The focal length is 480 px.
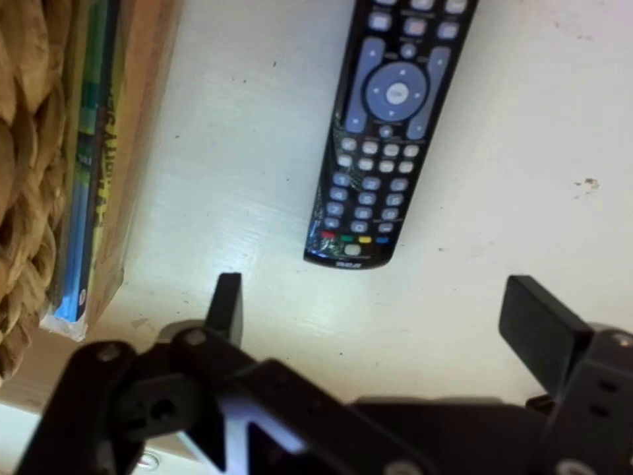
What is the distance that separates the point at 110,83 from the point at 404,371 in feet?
0.881

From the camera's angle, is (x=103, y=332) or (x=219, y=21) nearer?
(x=219, y=21)

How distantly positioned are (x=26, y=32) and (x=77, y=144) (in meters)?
0.073

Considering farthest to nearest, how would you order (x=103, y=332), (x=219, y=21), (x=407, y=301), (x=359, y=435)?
(x=103, y=332)
(x=407, y=301)
(x=219, y=21)
(x=359, y=435)

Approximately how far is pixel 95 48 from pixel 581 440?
182 mm

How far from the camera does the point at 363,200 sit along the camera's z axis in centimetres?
22.3

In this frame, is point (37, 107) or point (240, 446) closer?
point (240, 446)

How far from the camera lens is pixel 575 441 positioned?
3.07 inches

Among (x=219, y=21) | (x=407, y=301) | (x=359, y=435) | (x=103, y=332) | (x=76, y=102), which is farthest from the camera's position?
(x=103, y=332)

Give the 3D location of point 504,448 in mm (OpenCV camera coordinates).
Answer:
(32, 37, 87)

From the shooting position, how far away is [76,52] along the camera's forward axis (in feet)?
0.539

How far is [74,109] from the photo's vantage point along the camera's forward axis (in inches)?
7.01

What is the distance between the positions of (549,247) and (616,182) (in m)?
0.046

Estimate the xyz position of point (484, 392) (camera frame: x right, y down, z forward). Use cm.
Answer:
(11.9, 11.1, 35.7)

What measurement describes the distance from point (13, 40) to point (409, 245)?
220mm

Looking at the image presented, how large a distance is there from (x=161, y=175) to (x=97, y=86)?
0.305 ft

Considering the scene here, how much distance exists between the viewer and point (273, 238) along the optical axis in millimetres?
290

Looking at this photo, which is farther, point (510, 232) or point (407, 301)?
point (407, 301)

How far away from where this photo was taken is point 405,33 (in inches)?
7.00

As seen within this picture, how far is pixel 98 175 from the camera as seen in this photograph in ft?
0.682

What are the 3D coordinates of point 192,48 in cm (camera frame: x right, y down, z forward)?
(-6.0, -9.1, 22.9)

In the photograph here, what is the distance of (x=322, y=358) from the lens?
34.7 cm

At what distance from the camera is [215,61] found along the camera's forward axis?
232mm
